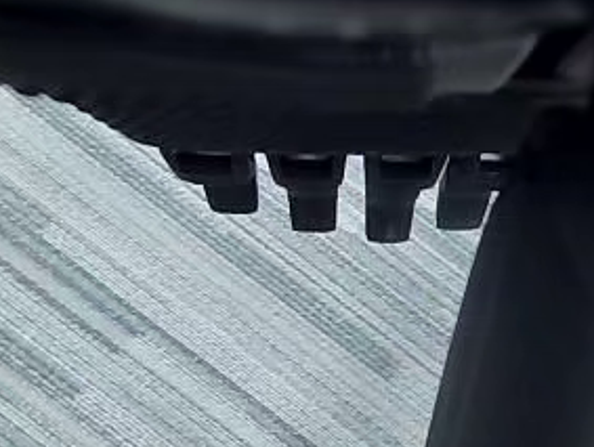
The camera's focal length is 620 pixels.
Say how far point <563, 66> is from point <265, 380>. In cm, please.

55.6

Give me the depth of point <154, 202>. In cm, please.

64.9

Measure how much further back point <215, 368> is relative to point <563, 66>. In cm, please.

52.5

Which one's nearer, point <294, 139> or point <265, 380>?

point <294, 139>

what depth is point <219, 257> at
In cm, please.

63.4

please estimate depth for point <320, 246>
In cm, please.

66.4

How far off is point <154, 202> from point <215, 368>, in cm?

18.2

